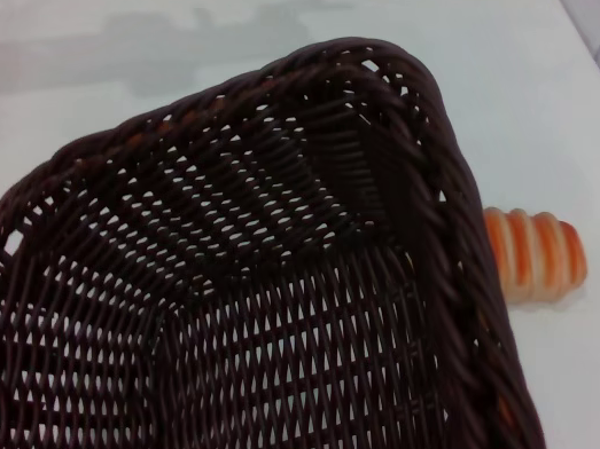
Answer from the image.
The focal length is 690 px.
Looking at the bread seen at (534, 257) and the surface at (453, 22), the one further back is the surface at (453, 22).
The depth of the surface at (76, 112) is 19.6 in.
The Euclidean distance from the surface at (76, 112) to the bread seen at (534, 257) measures 12.8 in.
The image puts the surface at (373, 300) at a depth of 13.9 in.
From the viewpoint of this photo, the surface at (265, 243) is 14.4 in away.
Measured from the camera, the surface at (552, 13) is 26.5 in away.
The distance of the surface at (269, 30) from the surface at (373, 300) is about 12.7 in.
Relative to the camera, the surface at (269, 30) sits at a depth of 23.3 in.
